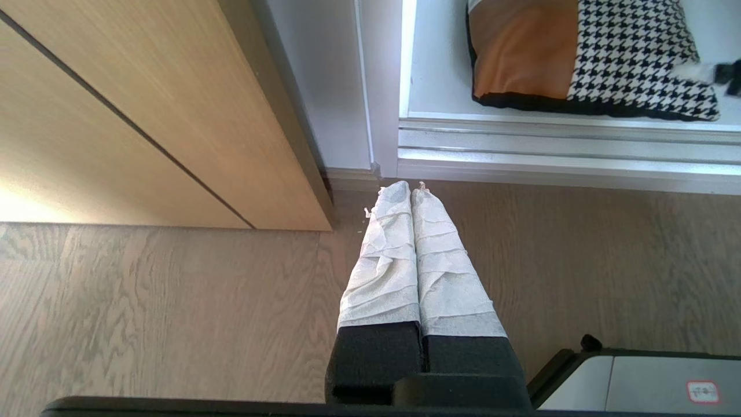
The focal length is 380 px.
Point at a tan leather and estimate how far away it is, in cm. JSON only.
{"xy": [523, 29], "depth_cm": 65.2}
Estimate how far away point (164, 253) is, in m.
0.74
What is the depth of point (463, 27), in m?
0.84
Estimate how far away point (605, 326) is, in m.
0.69
